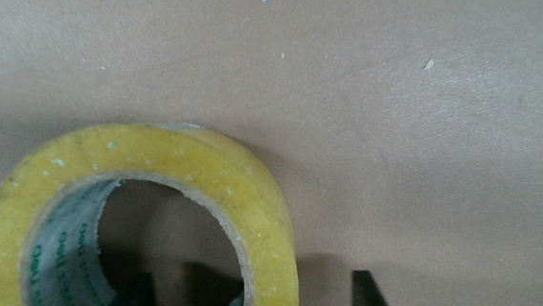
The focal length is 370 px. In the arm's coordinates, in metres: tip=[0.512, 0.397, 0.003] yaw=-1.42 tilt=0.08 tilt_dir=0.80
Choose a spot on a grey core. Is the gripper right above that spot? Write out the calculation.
Grey core: pixel (69, 264)
Where the gripper would land: (252, 281)
Error right in the image ≈ -0.068 m
Error up in the image ≈ 0.016 m
Image right, in the arm's axes = (cos(yaw), sin(yaw)) = (cos(-1.42), sin(-1.42)) = (0.150, -0.989)
Image up, in the arm's axes = (-sin(yaw), cos(yaw)) = (0.989, 0.150)
Move = error right × image right + error up × image up = -0.068 × (0.150, -0.989) + 0.016 × (0.989, 0.150) = (0.006, 0.070) m
Target = tip + move = (0.512, 0.397) + (0.006, 0.070) = (0.518, 0.467) m
Length of the move = √(0.006² + 0.070²) = 0.070 m
Lined up (within 0.02 m)? 0.070 ≥ 0.02, so no
